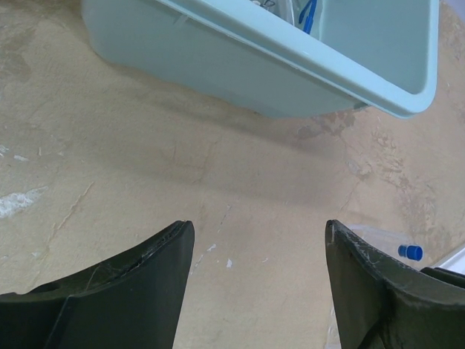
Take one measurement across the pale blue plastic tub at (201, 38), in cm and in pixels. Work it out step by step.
Physical size ≈ 22.5 cm
Edges: (100, 55), (437, 55)
Size in pixels = 437 - 100 = 337 px
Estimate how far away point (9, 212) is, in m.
0.19
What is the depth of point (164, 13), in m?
0.14
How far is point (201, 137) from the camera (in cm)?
26.5
